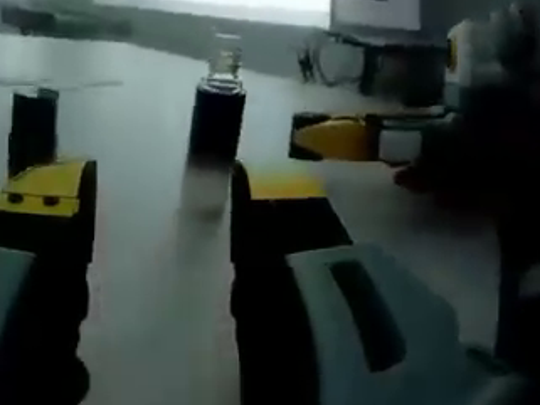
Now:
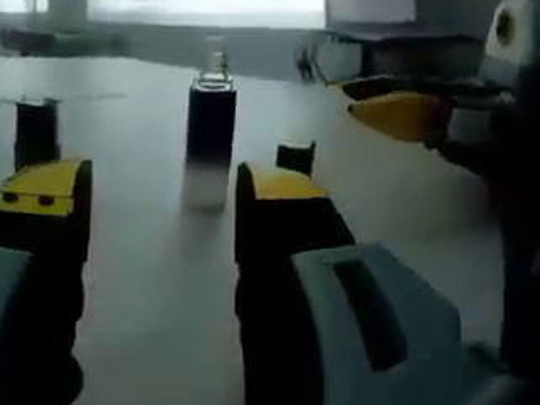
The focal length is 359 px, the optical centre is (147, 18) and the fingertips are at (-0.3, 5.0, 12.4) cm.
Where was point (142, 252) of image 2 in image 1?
[144, 254]
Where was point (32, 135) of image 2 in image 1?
[30, 127]
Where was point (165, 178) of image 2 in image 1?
[163, 175]
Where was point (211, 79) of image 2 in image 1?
[219, 80]
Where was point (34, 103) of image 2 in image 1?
[32, 94]
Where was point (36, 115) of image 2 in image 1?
[34, 107]
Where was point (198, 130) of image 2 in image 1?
[202, 131]
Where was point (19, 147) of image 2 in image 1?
[14, 136]
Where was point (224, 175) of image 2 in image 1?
[225, 178]
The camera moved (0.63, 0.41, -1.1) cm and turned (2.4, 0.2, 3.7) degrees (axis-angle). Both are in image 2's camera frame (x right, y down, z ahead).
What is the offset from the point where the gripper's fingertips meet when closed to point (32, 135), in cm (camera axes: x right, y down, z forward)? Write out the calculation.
In image 1: (30, 127)
Lens distortion: significant, but it mostly cancels in the depth
With the camera's turn undone = (30, 127) rotated by (-2.4, -0.2, -3.7) degrees = (35, 151)
Parallax in y = 151 - 135 = 16 px
Pixels from centre = 151 - 18 = 133 px
Depth = (focal length × move down - pixels from centre × move ahead) / parallax = (359 × 0.41 - 133 × (-1.1)) / 16 = (147.19 - (-146.3)) / 16 = 293.49 / 16 = 18.3 cm
Right of the camera ≈ -6.3 cm
Down from the camera ≈ 6.5 cm
Offset = (right, down, depth) - fingertips = (-6.3, 6.5, 18.3) - (-0.3, 5.0, 12.4) = (-6.0, 1.5, 5.9) cm
Would closing now pinch that exact spot? no
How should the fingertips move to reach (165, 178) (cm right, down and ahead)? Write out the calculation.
In image 1: (163, 175)
Lens distortion: too large to triangulate
Depth by eye ≈ 27.1 cm
Right of the camera ≈ 1.5 cm
Down from the camera ≈ 13.1 cm
Offset = (right, down, depth) - fingertips = (1.5, 13.1, 27.1) - (-0.3, 5.0, 12.4) = (1.8, 8.1, 14.7) cm
Would closing now pinch that exact spot? no
